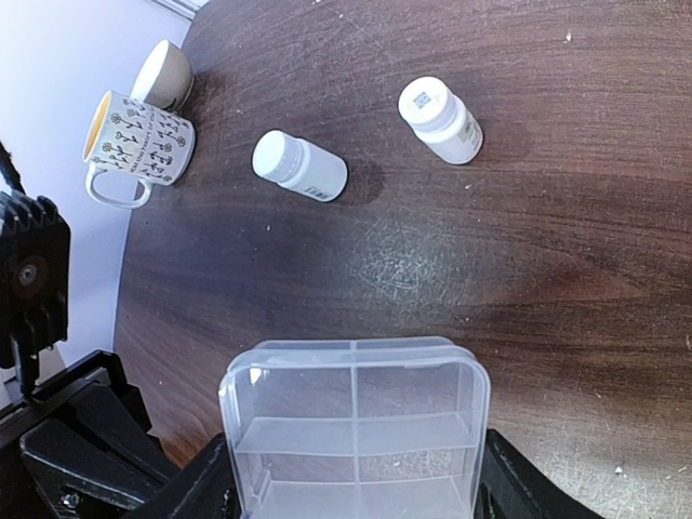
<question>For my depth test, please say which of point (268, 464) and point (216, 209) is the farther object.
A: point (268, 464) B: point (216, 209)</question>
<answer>B: point (216, 209)</answer>
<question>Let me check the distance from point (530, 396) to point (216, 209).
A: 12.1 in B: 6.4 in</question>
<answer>A: 12.1 in</answer>
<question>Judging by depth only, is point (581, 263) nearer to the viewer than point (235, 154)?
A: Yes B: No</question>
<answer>A: Yes</answer>
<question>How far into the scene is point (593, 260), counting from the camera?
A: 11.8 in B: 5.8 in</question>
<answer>B: 5.8 in</answer>
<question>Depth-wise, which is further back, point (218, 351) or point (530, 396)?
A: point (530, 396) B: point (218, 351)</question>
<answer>B: point (218, 351)</answer>
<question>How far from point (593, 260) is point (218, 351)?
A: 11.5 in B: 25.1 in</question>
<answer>A: 11.5 in</answer>
